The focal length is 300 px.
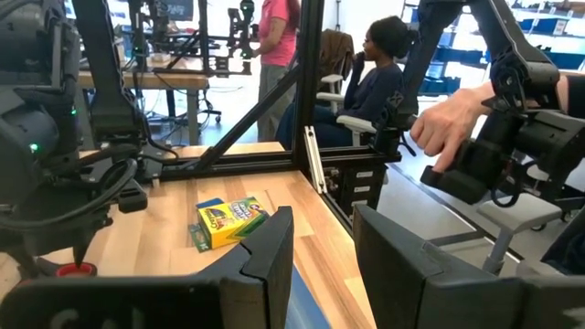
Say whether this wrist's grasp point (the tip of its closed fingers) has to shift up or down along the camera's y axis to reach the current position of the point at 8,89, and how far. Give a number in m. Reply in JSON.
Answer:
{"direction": "up", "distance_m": 0.078}

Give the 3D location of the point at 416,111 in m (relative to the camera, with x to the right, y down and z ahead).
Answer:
(0.292, -0.134, 0.714)

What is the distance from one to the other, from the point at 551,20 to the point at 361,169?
16.758 ft

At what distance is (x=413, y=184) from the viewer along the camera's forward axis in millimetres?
2614

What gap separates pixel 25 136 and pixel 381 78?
164.9 centimetres

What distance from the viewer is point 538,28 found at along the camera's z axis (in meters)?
4.146

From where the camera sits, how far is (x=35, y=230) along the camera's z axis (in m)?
0.249

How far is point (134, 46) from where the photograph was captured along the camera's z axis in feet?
5.210

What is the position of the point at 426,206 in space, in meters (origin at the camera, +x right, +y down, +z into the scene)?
(1.009, 0.297, 2.275)

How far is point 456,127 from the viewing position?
38.0 centimetres

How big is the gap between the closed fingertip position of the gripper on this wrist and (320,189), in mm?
506

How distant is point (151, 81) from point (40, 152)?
164.5 cm

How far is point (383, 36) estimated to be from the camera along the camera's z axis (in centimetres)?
163.7

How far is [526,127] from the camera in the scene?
0.333 meters

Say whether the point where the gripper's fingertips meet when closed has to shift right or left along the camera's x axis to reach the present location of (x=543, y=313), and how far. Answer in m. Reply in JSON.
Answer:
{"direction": "right", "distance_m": 0.020}

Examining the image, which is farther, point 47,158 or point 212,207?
point 212,207

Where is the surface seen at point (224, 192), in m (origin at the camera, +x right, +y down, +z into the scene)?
(-0.140, 0.049, 0.585)

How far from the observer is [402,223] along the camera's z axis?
6.700 ft

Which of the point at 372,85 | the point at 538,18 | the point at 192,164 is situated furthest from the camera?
the point at 538,18

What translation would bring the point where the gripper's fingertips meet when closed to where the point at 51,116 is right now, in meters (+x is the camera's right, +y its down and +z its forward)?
(-0.214, -0.062, 0.135)

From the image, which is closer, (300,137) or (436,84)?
(300,137)

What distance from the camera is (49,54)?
9.57 inches

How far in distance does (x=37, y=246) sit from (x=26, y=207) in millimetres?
36

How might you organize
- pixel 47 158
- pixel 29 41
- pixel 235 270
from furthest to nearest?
pixel 47 158
pixel 29 41
pixel 235 270

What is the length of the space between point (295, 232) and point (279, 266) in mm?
422

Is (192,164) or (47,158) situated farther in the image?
(192,164)

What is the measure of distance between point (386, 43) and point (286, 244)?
1.788 metres
